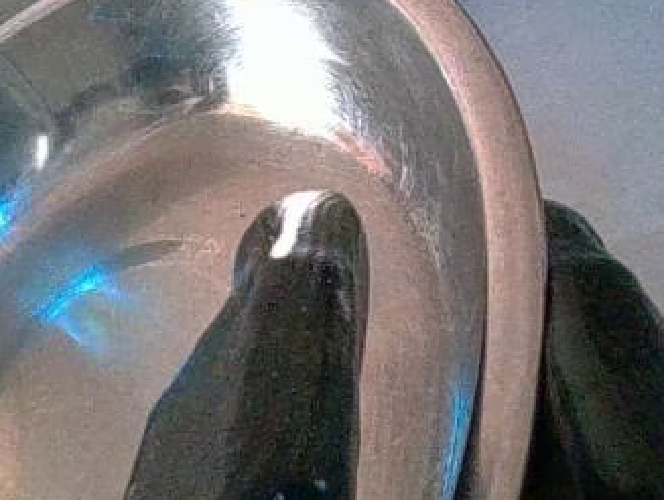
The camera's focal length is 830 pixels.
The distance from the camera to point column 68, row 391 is 17 cm.
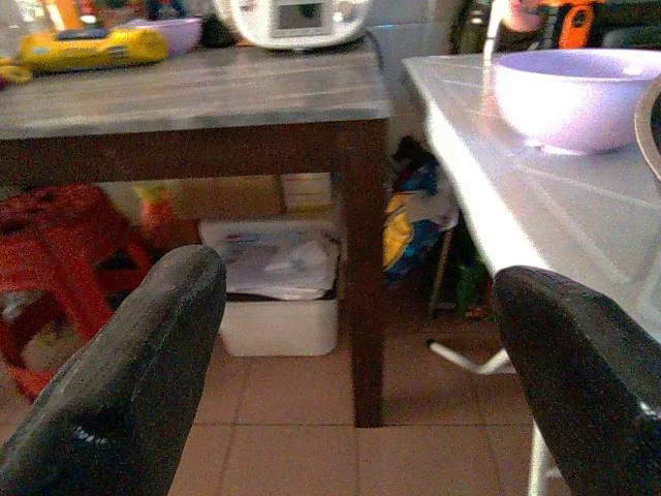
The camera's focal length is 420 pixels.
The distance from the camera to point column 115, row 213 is 95 cm.
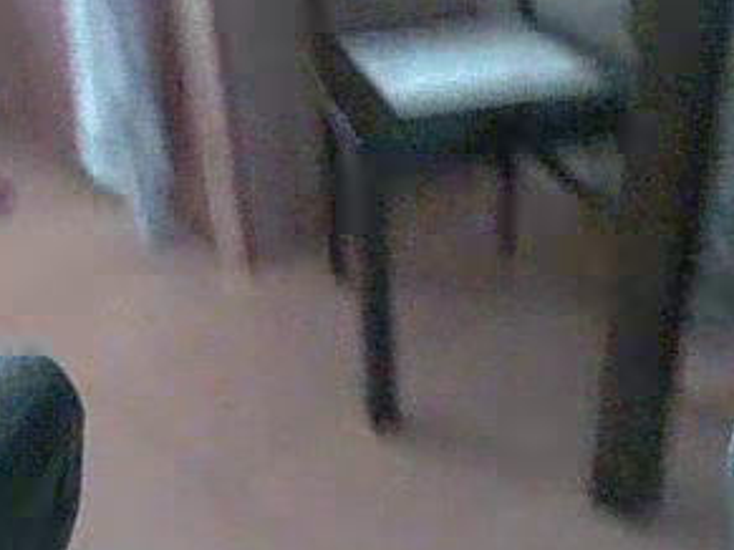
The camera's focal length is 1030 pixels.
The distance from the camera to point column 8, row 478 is 8 cm.
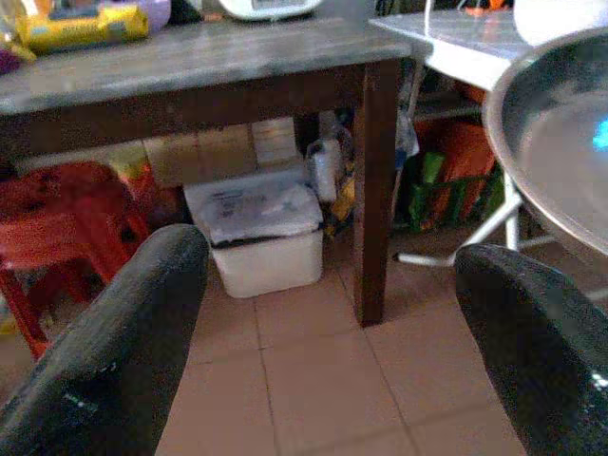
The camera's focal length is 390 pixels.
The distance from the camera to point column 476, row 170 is 120 cm.
